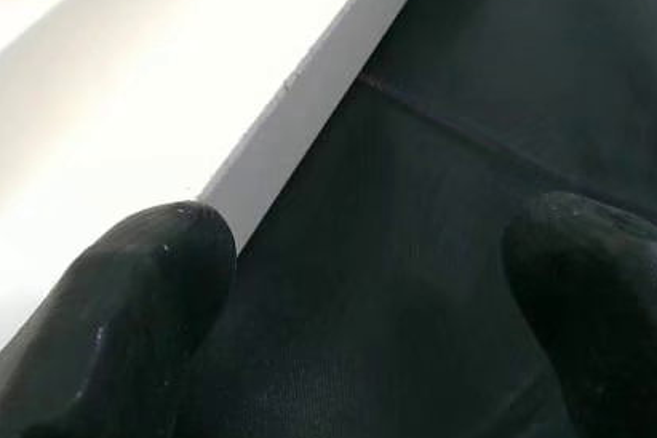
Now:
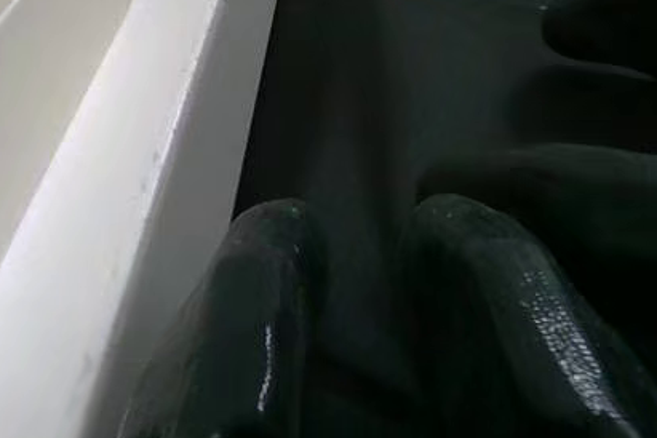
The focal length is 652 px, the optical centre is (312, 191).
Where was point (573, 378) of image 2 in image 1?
on the gripper
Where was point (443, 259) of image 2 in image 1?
on the gripper
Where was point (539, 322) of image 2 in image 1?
on the gripper
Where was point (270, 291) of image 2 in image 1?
on the gripper
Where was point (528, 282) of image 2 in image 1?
on the gripper
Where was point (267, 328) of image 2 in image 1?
on the gripper
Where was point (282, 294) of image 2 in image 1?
on the gripper
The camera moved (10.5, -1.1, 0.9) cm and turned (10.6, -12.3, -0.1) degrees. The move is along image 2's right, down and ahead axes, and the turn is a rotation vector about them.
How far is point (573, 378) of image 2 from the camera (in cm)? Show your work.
In image 1: it moves with the camera, so can't triangulate
Depth ≈ 5.7 cm
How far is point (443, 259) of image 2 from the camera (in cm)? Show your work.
In image 1: it moves with the camera, so can't triangulate
Depth ≈ 8.0 cm
